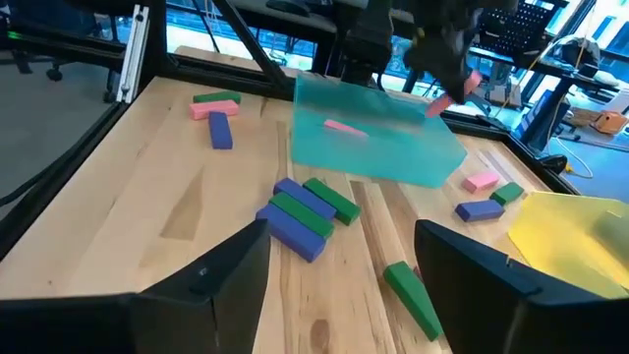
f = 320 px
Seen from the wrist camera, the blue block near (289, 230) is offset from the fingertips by 4.2 cm left.
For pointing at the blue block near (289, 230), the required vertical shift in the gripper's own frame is down.
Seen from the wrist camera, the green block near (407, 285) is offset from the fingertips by 7.2 cm right.
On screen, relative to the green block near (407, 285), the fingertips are higher.
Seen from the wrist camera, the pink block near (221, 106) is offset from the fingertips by 16.5 cm left.
